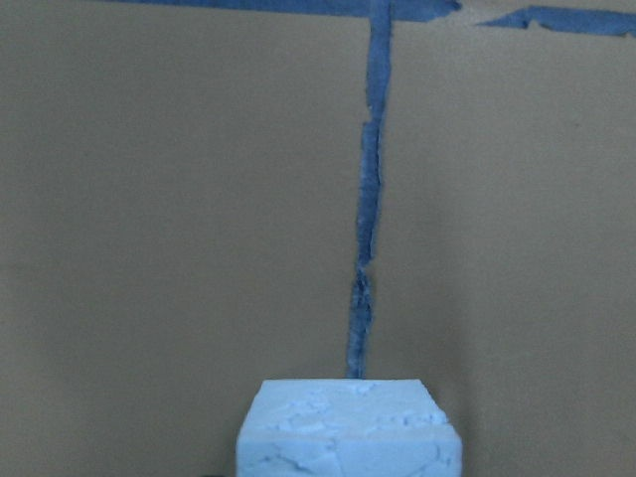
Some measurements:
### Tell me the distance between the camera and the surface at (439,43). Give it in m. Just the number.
0.189

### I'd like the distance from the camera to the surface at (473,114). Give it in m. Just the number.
0.189

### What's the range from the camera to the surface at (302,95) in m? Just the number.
0.188

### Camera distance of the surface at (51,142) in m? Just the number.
0.186

